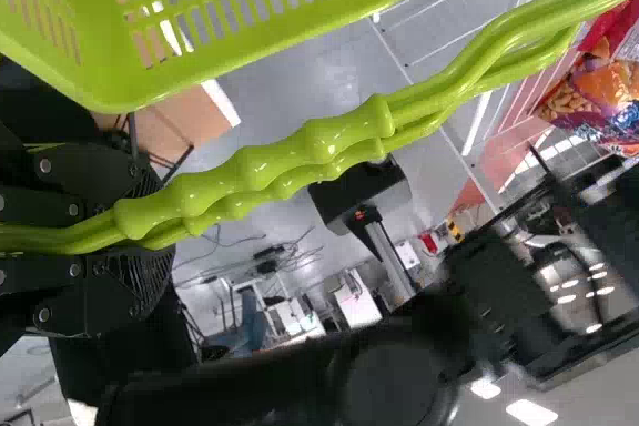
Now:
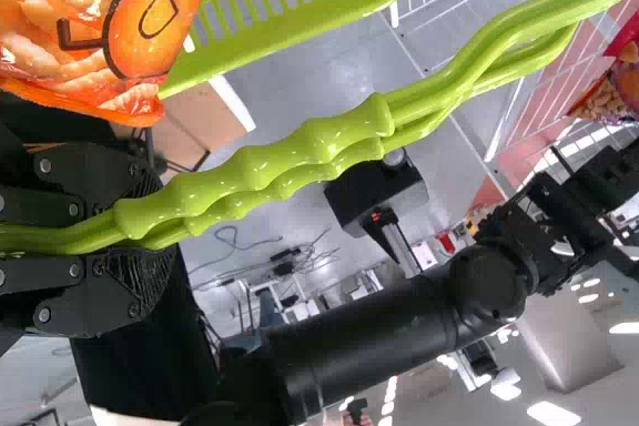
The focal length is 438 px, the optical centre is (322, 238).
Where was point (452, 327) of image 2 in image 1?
moved
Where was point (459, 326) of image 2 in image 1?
moved
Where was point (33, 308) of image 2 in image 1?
on the gripper
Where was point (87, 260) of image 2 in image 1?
on the gripper
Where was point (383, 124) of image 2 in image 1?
moved
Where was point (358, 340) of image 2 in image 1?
moved
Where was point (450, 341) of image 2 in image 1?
moved
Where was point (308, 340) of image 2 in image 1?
moved
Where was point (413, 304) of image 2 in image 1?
moved
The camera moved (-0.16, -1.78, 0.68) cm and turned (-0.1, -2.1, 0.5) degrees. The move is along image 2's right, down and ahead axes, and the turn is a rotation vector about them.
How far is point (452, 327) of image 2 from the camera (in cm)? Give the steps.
Match in image 1: it moved, so can't triangulate
Depth by eye ≈ 37.0 cm
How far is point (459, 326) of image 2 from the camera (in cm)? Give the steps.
Match in image 1: it moved, so can't triangulate
Depth by eye ≈ 37.1 cm
